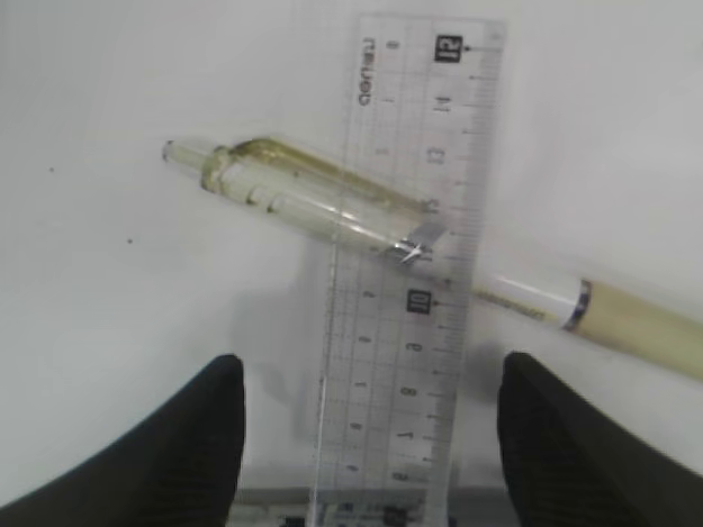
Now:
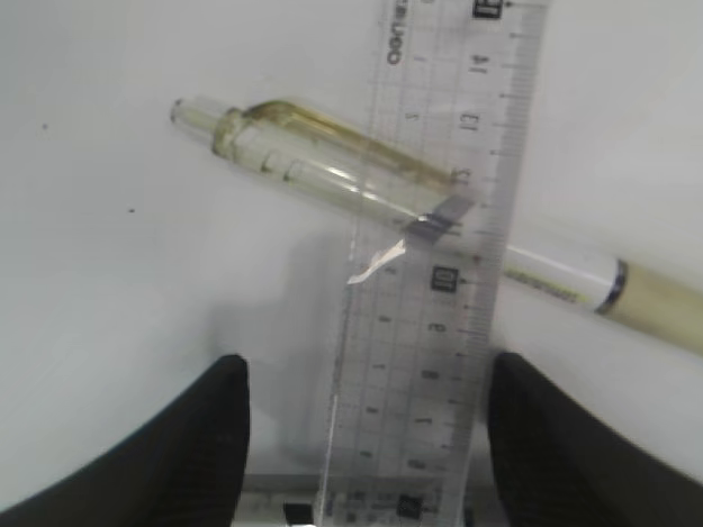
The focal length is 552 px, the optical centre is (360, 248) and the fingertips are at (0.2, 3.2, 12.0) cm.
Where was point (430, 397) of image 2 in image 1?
[410, 413]
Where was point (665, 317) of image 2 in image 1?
[628, 332]
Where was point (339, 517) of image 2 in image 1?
out of view
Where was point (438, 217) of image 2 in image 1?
[411, 244]
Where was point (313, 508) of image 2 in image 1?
[305, 520]
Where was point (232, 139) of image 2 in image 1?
[219, 175]
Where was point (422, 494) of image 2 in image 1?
[407, 505]
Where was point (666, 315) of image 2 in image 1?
[629, 330]
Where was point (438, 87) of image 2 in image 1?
[405, 125]
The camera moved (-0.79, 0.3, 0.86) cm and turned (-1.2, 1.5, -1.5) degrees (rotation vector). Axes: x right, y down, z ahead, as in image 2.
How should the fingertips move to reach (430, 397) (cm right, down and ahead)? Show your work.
Same point in image 1: (410, 413)
Lens distortion: small
With the camera's turn undone = (410, 413) rotated by (1.2, -1.5, 1.5) degrees = (391, 401)
Shift in x = 391 - 430 = -39 px
Pixels from centre = 391 - 360 = 31 px
Depth = (focal length * move right - pixels from centre * move ahead) / shift = (552 * (-0.79) - 31 * 0.86) / (-39) = (-436.08 - 26.66) / (-39) = -462.74 / (-39) = 11.9 cm
Right of the camera = (x - centre x) * depth / focal length = (430 - 360) * 11.9 / 552 = 1.5 cm
Down from the camera = (y - centre y) * depth / focal length = (397 - 248) * 11.9 / 552 = 3.2 cm
Offset = (right, down, depth) - fingertips = (1.5, 3.2, 11.9) - (0.2, 3.2, 12.0) = (1.3, 0.0, -0.1) cm
Between the fingers? yes
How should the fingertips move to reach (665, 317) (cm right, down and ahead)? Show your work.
Same point in image 1: (628, 332)
Lens distortion: small
With the camera's turn undone = (628, 332) rotated by (1.2, -1.5, 1.5) degrees = (607, 326)
Shift in x = 607 - 665 = -58 px
Pixels from centre = 607 - 360 = 247 px
Depth = (focal length * move right - pixels from centre * move ahead) / shift = (552 * (-0.79) - 247 * 0.86) / (-58) = (-436.08 - 212.42) / (-58) = -648.5 / (-58) = 11.2 cm
Right of the camera = (x - centre x) * depth / focal length = (665 - 360) * 11.2 / 552 = 6.2 cm
Down from the camera = (y - centre y) * depth / focal length = (317 - 248) * 11.2 / 552 = 1.4 cm
Offset = (right, down, depth) - fingertips = (6.2, 1.4, 11.2) - (0.2, 3.2, 12.0) = (6.0, -1.8, -0.8) cm
Between the fingers? no
